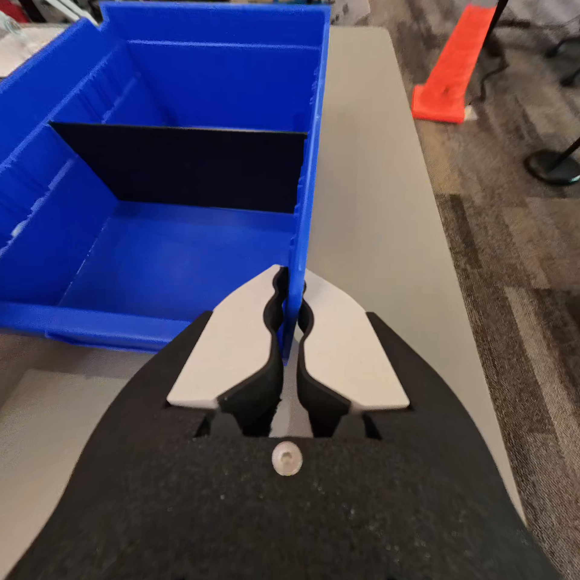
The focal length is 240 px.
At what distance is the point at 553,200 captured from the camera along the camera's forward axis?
1.153 metres

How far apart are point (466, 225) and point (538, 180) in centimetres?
52.7

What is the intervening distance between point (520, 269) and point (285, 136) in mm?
1251

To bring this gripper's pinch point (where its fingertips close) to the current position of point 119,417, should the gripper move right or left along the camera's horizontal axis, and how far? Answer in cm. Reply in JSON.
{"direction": "left", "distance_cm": 4.1}

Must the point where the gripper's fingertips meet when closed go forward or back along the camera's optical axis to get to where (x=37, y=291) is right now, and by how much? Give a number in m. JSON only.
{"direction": "forward", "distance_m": 0.040}

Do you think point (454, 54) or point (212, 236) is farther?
point (454, 54)

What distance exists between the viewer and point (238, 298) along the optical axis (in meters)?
0.100

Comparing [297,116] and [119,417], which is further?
[297,116]

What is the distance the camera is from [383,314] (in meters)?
0.194

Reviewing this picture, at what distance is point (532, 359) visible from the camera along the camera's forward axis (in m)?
0.835

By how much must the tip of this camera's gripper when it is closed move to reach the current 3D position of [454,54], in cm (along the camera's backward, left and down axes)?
(-110.0, -83.9, -119.2)

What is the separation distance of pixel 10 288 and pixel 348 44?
21.76 inches

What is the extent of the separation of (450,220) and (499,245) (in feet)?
0.717

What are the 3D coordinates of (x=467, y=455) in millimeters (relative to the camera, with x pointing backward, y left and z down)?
(-54, -39, 36)

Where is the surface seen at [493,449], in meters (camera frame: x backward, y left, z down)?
(-0.151, -0.126, 0.099)

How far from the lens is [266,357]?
2.94 inches

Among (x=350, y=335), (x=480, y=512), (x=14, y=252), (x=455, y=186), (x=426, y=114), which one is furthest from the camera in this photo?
(x=426, y=114)

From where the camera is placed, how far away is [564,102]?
1502 millimetres

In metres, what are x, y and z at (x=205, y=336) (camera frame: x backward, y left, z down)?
(-0.082, 0.029, 0.016)

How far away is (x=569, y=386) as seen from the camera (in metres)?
0.793

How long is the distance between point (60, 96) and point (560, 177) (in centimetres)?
181.4

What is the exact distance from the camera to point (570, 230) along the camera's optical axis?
3.521 ft

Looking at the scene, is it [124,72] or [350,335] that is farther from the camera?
[124,72]

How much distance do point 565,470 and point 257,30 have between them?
1209mm

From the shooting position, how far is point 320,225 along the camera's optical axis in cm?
23.5

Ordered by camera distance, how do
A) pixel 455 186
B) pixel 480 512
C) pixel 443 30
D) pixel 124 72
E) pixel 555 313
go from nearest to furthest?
1. pixel 480 512
2. pixel 124 72
3. pixel 555 313
4. pixel 455 186
5. pixel 443 30

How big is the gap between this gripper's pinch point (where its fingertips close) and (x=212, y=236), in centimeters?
11.6
